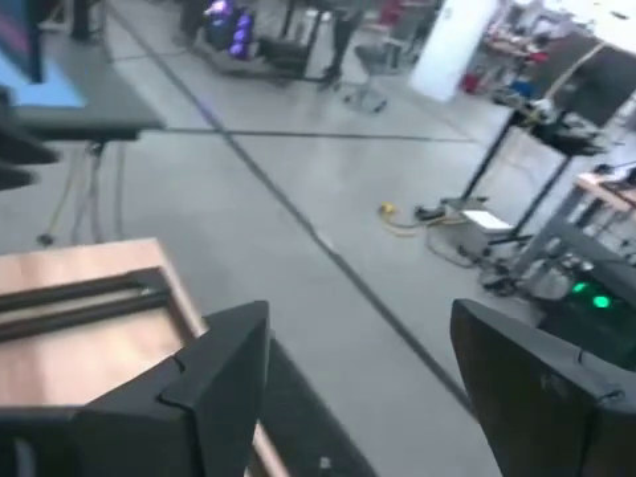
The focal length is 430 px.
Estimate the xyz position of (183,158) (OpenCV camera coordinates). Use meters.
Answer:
(-0.903, -0.539, 2.888)

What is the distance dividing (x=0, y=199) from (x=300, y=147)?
2.118 metres

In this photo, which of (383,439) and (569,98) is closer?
(383,439)

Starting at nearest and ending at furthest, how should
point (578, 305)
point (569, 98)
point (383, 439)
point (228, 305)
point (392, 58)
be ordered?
point (383, 439) → point (228, 305) → point (578, 305) → point (569, 98) → point (392, 58)

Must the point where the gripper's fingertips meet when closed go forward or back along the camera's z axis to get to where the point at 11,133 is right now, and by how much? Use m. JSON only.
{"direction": "forward", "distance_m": 0.293}

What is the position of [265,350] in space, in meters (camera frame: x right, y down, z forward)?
(-0.012, 0.026, 0.098)

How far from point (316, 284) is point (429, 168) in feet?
7.567

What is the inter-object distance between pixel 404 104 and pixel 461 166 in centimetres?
146.9

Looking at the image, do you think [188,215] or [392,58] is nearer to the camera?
[188,215]

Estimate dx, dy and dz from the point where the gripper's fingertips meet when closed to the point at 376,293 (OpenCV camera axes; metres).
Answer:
(0.313, 0.282, 2.251)

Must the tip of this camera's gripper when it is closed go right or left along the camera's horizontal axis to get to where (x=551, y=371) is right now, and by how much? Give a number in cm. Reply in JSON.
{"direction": "right", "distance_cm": 2.6}

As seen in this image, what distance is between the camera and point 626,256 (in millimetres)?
2480

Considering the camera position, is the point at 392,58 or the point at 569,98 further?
the point at 392,58

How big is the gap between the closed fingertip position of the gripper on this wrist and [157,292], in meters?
0.686

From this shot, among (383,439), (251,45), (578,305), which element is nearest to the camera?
(383,439)

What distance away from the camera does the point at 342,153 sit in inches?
148.39

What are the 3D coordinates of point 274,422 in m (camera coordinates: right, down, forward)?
(-0.085, 0.363, 0.845)

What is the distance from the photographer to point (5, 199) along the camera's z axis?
6.817ft

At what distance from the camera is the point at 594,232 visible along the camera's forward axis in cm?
262.7

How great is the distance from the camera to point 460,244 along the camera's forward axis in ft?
10.246

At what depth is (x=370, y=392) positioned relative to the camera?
1795mm

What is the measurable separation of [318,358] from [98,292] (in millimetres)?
1292

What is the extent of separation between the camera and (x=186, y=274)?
6.584 ft

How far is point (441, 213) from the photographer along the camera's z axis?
3.334 m

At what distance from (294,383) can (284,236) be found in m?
1.615

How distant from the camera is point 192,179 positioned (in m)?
2.715

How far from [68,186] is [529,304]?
2840 mm
